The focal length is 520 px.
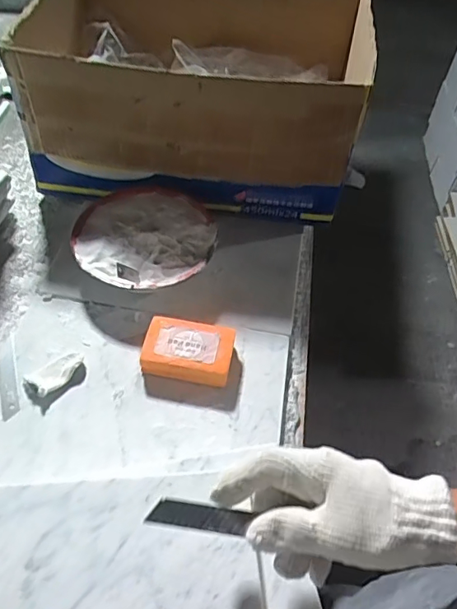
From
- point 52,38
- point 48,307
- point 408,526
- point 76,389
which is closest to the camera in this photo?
point 408,526

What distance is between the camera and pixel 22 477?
485 mm

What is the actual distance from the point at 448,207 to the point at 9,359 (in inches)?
58.74

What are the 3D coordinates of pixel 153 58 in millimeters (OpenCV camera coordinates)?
(-119, -391, 831)

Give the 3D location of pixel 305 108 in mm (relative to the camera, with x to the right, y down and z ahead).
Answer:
(83, -210, 557)

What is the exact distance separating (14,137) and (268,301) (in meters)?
0.505

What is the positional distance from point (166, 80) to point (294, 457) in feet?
1.404

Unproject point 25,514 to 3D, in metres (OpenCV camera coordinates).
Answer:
(-0.156, 0.162, 0.394)

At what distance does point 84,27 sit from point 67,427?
622 mm

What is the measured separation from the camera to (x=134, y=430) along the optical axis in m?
0.516

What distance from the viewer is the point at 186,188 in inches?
26.77

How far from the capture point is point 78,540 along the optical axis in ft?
1.272

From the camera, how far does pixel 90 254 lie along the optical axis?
590mm

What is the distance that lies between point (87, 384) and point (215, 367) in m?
0.137

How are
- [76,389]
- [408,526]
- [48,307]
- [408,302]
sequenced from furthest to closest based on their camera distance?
[408,302] → [48,307] → [76,389] → [408,526]

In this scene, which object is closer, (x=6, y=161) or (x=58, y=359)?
(x=58, y=359)

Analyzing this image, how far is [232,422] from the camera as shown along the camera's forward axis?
52.5 centimetres

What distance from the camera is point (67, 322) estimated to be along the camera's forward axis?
0.592 m

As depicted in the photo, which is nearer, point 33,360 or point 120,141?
point 33,360

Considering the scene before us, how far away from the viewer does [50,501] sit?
0.402 m

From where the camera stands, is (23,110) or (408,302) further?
(408,302)

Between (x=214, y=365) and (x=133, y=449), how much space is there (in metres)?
0.115

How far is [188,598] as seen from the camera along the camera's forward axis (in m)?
0.364
